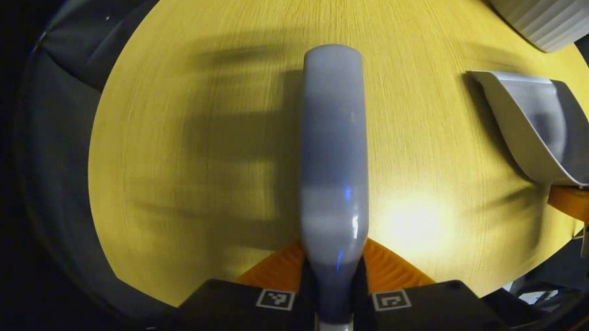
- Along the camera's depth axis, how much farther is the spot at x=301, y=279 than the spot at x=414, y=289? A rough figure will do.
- 1 inch
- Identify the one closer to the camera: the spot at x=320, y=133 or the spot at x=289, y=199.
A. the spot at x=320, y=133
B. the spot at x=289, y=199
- A.
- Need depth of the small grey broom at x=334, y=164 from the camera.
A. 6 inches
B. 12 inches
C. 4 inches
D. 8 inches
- C.
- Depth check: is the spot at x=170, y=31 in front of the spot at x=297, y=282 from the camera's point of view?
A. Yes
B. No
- B.
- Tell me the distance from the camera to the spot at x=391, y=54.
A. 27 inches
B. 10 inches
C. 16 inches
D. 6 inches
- D.
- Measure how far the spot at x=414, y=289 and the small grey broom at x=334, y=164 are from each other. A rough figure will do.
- 3 inches
